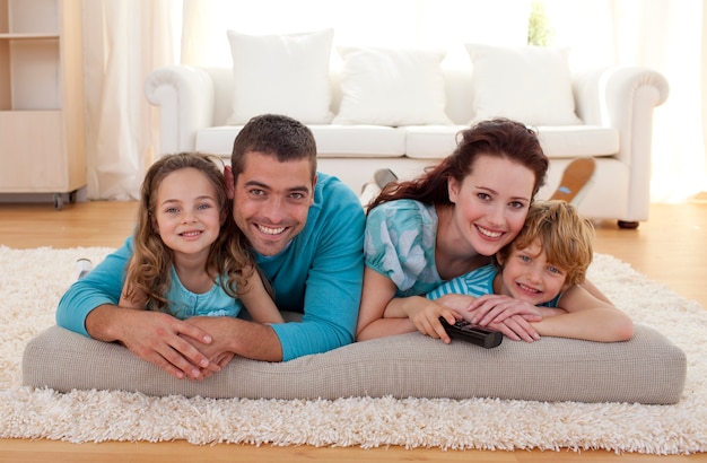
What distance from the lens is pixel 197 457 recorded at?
144 cm

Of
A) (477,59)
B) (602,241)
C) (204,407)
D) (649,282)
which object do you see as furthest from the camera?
(477,59)

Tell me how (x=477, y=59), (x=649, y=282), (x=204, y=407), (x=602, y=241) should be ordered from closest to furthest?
(x=204, y=407) → (x=649, y=282) → (x=602, y=241) → (x=477, y=59)

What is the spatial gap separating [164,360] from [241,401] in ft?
0.61

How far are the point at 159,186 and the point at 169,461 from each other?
643 millimetres

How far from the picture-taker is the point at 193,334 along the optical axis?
1.62 meters

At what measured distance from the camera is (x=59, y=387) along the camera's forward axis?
1.70 meters

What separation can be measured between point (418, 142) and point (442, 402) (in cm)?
255

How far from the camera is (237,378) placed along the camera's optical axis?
1.68m

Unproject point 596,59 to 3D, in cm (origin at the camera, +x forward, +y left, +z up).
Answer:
(525, -164, 116)

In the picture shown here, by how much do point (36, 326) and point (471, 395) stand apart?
1.34m

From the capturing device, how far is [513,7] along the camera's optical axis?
206 inches

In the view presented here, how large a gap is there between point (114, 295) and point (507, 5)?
13.2 feet

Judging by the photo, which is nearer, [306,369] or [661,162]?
[306,369]

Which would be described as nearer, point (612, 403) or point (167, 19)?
point (612, 403)

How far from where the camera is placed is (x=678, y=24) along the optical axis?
5.19 meters

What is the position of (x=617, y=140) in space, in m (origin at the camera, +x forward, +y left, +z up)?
(4.13, -1.40, 0.48)

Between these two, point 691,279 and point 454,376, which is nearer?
point 454,376

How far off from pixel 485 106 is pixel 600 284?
1850 millimetres

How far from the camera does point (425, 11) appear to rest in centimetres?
521

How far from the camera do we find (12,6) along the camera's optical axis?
16.7 feet

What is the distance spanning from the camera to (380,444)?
151 centimetres

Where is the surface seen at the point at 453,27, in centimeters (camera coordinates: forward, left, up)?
(523, -67, 136)
